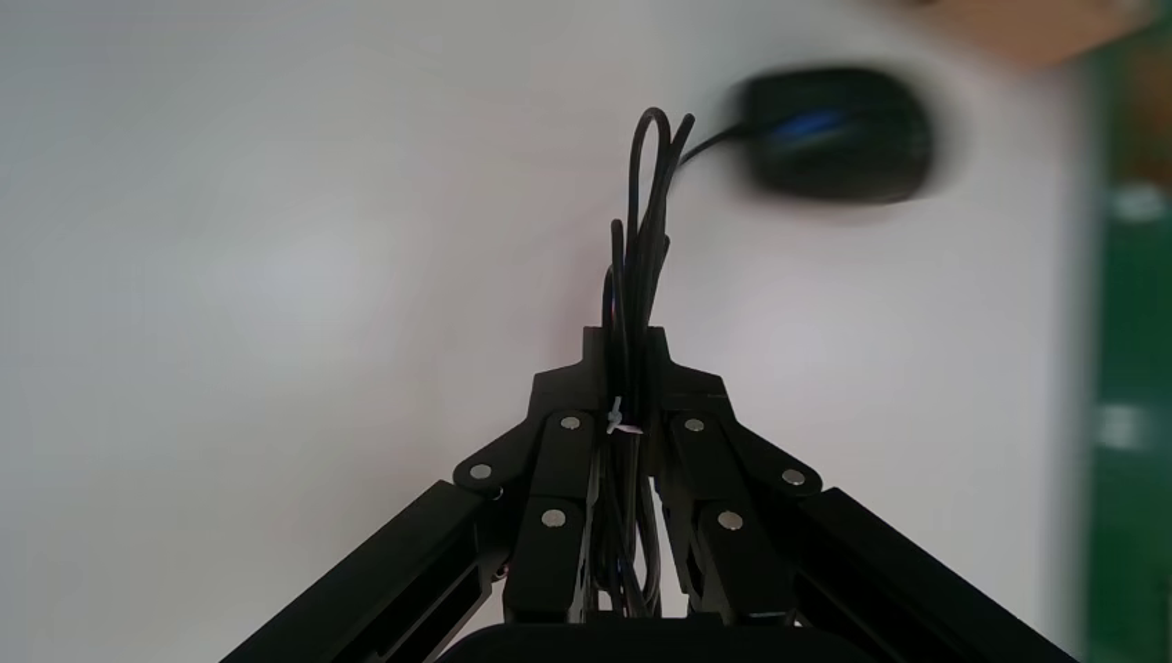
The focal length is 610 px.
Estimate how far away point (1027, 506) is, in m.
0.290
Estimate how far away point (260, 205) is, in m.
0.206
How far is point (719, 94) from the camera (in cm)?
25.8
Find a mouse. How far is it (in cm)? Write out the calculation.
Position in the image: (835, 134)
Endpoints: (828, 200), (835, 66)
Size in the image = √((835 − 828)² + (200 − 66)²) = 134 px
True size ≈ 5.5 cm
Depth = focal length × true size ÷ size in the image = 610 × 5.5 ÷ 134 = 25.0 cm
